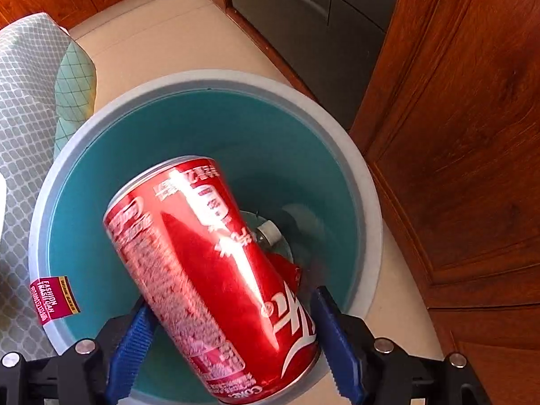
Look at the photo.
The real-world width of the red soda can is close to 45 mm.
